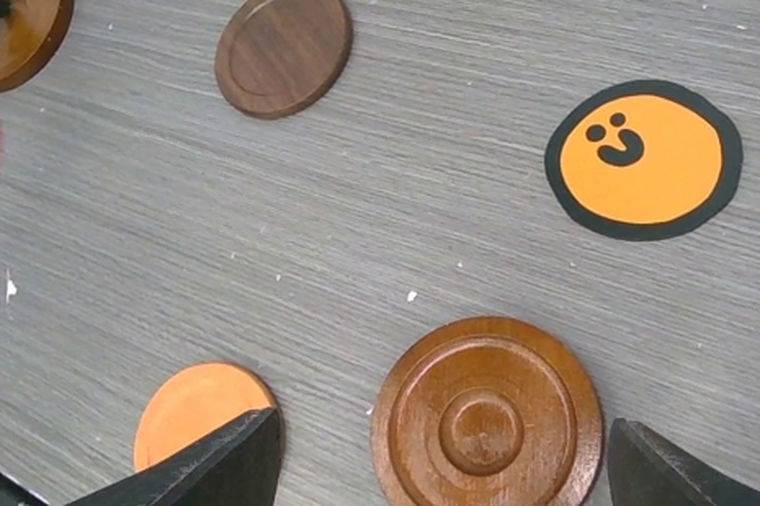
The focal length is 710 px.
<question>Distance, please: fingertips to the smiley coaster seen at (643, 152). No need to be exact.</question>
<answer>24 cm.</answer>
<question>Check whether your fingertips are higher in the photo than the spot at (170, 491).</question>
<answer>Yes.</answer>
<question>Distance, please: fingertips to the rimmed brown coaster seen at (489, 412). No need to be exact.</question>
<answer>18 cm.</answer>
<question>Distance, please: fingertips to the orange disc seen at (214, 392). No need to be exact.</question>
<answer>26 cm.</answer>
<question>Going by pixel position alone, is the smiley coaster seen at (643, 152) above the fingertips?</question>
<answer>Yes.</answer>
